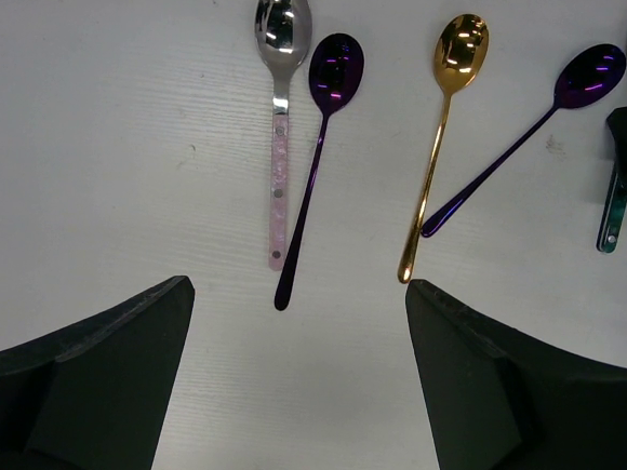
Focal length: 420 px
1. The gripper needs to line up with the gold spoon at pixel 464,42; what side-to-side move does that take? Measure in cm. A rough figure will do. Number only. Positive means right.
11
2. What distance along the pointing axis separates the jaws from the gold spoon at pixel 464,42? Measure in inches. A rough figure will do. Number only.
9
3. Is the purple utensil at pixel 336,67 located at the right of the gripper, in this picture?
yes
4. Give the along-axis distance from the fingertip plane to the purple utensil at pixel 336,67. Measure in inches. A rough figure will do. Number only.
8
